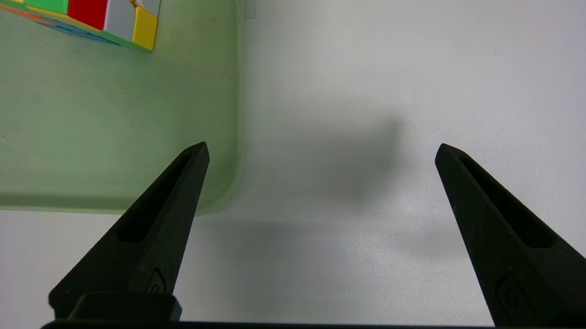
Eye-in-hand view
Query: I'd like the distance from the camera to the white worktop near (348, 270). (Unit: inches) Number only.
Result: 6.9
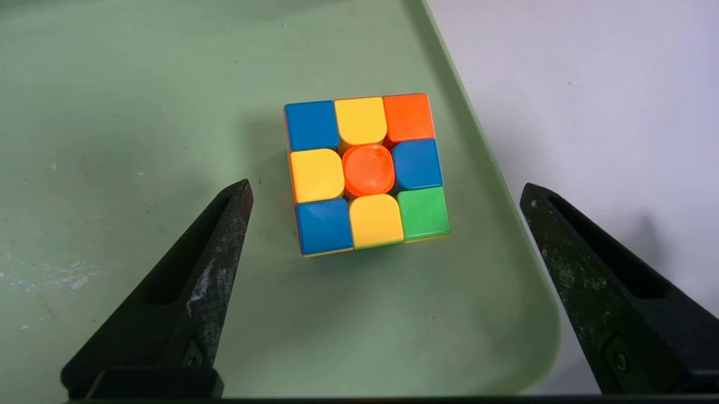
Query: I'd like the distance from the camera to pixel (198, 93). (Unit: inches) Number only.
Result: 7.1
